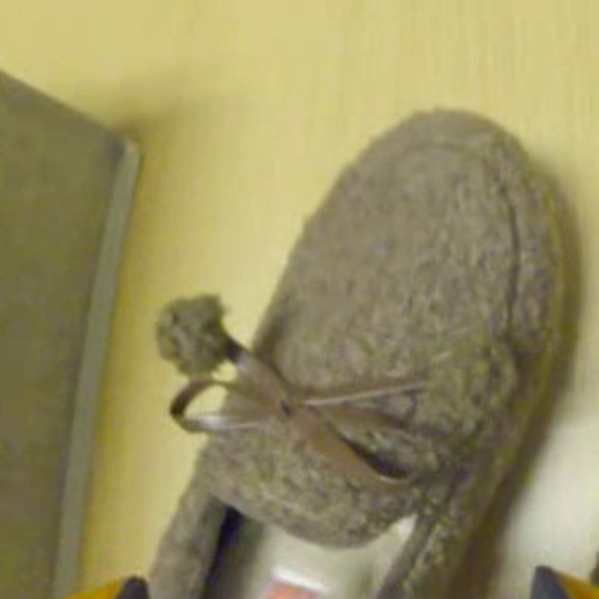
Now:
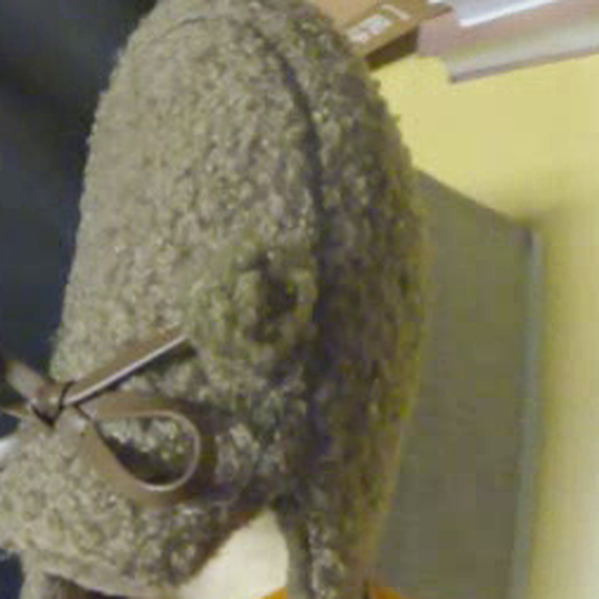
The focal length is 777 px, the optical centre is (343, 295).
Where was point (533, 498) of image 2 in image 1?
[71, 504]
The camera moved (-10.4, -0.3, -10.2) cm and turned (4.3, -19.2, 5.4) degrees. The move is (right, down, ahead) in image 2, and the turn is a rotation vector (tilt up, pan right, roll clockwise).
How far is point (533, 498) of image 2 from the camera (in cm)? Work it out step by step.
Match in image 1: (71, 504)
Lens distortion: too large to triangulate
Estimated depth ≈ 40.3 cm
